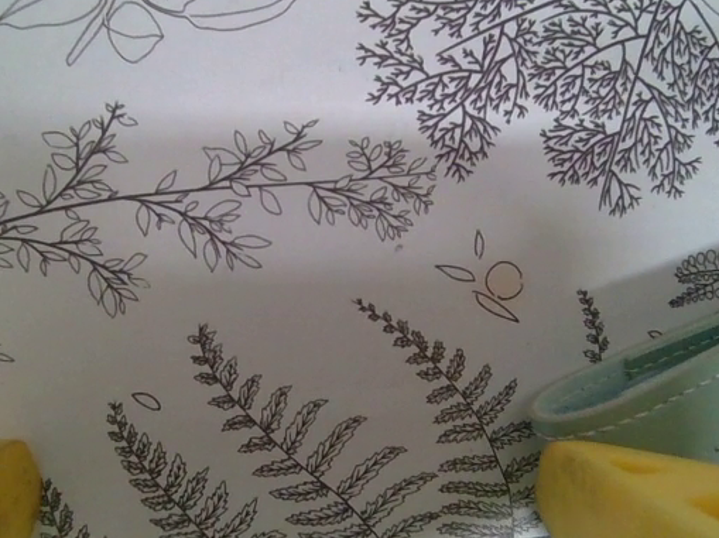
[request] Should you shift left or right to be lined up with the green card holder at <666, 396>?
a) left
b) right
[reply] b
